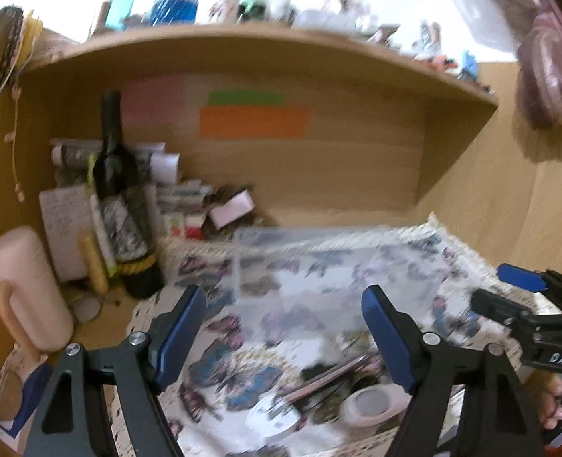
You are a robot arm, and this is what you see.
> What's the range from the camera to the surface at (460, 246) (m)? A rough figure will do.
0.43 metres
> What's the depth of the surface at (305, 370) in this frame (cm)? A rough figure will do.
23 centimetres
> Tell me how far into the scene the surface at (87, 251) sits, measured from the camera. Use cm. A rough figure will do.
28 centimetres
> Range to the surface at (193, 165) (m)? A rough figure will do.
0.44 metres
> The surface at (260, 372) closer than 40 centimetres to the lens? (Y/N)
Y
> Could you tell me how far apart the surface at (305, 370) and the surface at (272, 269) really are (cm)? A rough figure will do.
20 centimetres
